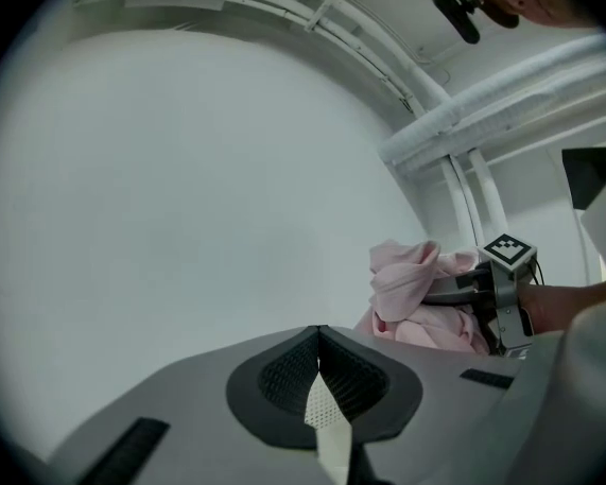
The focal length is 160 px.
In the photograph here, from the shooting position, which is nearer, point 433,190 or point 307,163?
point 307,163

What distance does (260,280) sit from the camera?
40.3 centimetres

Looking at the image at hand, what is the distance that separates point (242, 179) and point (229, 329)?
402 millimetres

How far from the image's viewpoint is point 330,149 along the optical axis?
651mm

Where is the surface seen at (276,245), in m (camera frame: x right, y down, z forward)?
(-0.074, 0.009, 0.445)

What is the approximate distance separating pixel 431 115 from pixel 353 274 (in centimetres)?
94.0

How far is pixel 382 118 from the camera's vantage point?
1.10m

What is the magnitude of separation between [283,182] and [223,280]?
344 millimetres

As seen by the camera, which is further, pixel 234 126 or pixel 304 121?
pixel 304 121

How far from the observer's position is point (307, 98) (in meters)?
0.68

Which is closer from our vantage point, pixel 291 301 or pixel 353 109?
pixel 291 301

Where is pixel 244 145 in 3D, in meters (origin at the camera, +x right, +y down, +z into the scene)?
(-0.193, -0.312, 0.467)

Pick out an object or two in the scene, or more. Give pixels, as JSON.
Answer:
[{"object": "pink clothes", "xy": [408, 283]}]

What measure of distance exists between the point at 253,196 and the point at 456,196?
1080 millimetres

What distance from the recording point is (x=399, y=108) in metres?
1.14

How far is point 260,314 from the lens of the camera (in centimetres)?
38.1

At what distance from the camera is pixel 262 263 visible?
1.366 feet

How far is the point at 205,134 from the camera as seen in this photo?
414 mm
